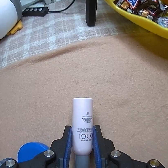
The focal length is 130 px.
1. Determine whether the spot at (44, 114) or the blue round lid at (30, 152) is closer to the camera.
blue round lid at (30, 152)
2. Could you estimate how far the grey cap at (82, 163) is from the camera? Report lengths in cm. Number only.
10.1
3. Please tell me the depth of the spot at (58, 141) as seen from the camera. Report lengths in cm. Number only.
9.1
